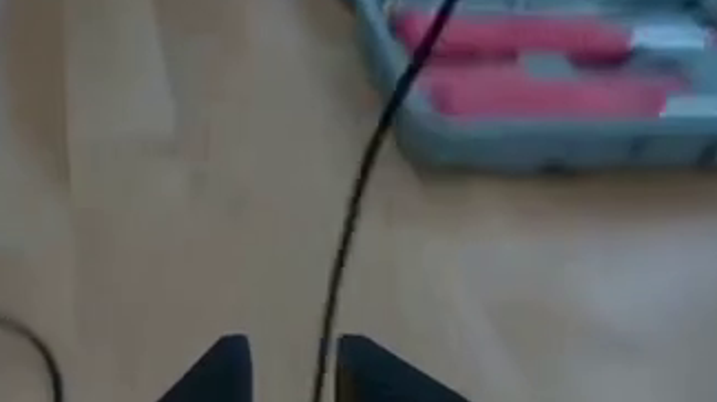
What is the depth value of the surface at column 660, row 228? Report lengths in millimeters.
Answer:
About 291 mm
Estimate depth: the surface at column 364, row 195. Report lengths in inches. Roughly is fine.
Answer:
About 11 in
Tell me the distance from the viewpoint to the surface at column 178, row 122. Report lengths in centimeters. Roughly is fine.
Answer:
About 29 cm
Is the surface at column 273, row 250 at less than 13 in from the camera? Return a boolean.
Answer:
True
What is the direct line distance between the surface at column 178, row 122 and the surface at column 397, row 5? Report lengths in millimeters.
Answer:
About 117 mm
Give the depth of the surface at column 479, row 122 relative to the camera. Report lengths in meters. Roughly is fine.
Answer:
About 0.28 m
